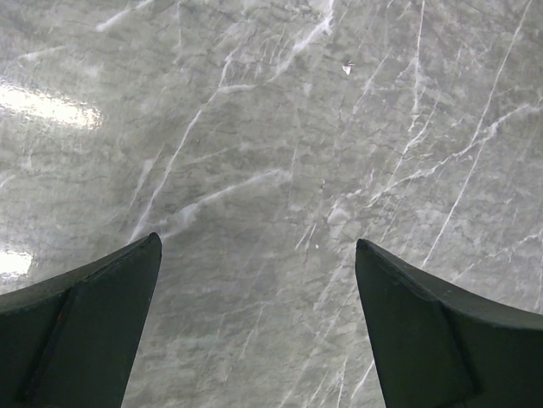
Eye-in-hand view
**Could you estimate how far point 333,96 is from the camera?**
Measured from the camera, point 333,96 is 29.4 cm away.

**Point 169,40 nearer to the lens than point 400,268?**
No.

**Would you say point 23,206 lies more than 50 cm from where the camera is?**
No.

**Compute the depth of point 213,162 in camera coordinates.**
In camera coordinates, point 213,162 has a depth of 25.1 cm.

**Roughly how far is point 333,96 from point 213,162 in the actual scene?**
distance from point 333,96 to point 213,162 is roughly 12.3 cm

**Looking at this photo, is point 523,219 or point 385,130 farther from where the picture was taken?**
Looking at point 523,219 and point 385,130, the one further back is point 523,219.

